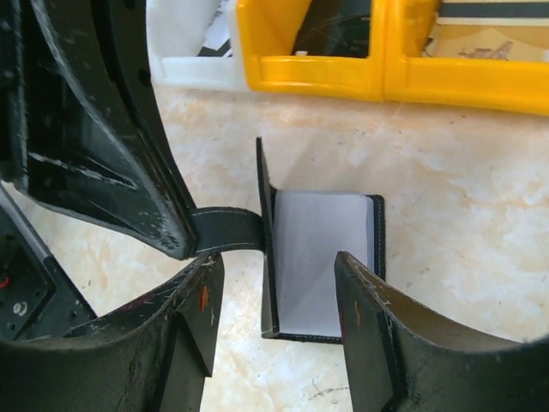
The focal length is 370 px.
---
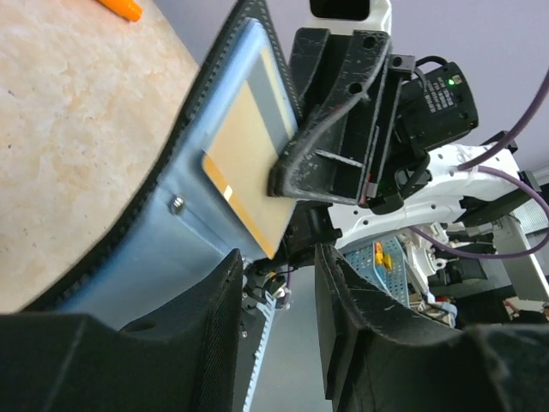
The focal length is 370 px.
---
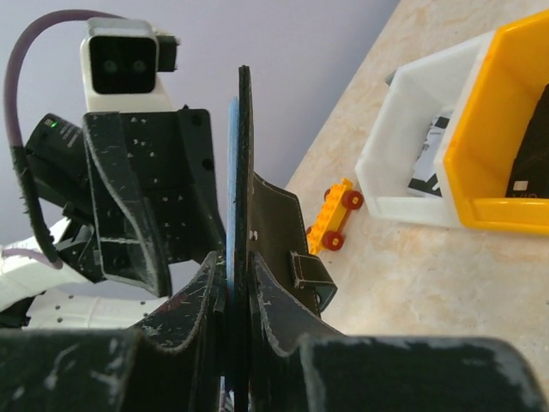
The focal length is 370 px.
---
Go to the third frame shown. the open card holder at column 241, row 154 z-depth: 11.1 cm
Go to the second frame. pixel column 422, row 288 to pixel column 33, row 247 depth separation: 110.9 cm
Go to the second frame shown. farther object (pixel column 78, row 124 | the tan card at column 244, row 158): pixel column 78, row 124
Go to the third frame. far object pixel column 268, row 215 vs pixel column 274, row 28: pixel column 274, row 28
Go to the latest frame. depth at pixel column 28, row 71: 60.1 cm
